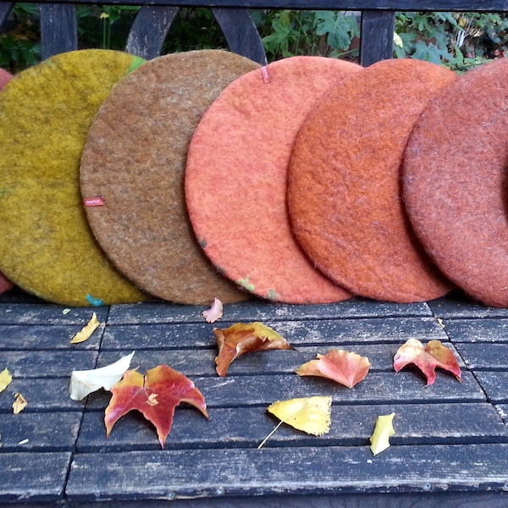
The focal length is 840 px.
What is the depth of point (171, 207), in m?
1.188
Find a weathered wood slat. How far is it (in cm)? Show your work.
Location: (283, 328)
Edge pixels: (102, 340), (443, 330)
Apparent span = sqrt((443 - 102)^2 + (340 - 330)^2) = 341 px
Real span ≈ 45.8 cm
Distance = focal length * real span / apparent span = 840 * 45.8 / 341 = 112.8 cm
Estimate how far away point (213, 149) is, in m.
1.164
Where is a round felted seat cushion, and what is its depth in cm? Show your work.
Location: (157, 174)
Edge pixels: (151, 291), (162, 57)
Apparent span = sqrt((162 - 151)^2 + (291 - 57)^2) = 234 px
Real span ≈ 33.1 cm
Distance = focal length * real span / apparent span = 840 * 33.1 / 234 = 118.8 cm
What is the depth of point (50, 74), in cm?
116.7
